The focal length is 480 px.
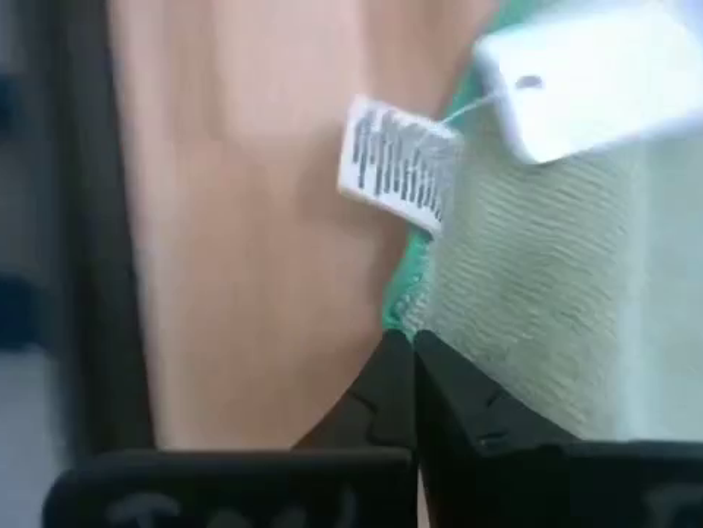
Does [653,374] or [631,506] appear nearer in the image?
[631,506]

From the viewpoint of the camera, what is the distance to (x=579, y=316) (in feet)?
0.360

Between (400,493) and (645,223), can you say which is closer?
(400,493)

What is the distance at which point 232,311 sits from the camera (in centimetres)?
11.0

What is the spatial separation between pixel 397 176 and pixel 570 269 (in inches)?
1.81

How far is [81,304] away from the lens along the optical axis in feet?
0.343

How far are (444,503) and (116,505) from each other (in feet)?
0.176

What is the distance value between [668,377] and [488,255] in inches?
2.24

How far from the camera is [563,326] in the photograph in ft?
0.361

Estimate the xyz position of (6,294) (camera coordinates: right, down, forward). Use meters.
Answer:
(-0.074, 0.006, 0.103)

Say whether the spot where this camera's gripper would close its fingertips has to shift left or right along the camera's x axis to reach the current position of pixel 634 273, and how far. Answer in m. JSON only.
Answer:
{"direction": "right", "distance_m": 0.056}

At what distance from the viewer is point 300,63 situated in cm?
11.2

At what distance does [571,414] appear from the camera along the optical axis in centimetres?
10.9

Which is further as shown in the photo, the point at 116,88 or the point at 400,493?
the point at 116,88

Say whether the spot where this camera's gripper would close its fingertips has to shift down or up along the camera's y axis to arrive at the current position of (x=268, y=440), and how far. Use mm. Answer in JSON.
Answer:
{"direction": "down", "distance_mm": 22}

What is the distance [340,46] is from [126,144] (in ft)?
0.178

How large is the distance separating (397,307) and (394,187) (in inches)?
1.11

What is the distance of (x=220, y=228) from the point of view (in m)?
0.110

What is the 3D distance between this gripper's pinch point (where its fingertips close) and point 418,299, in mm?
12

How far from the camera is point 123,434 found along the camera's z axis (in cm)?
10.6

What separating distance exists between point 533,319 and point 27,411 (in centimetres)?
11.5

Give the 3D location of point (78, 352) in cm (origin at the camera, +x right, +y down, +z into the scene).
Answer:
(-6.0, 1.9, 10.4)

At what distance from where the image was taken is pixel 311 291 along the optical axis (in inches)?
4.42

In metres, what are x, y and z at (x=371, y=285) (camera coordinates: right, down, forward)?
(0.005, 0.005, 0.114)

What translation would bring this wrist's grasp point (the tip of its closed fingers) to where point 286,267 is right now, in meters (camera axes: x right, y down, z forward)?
(-0.028, -0.018, 0.003)
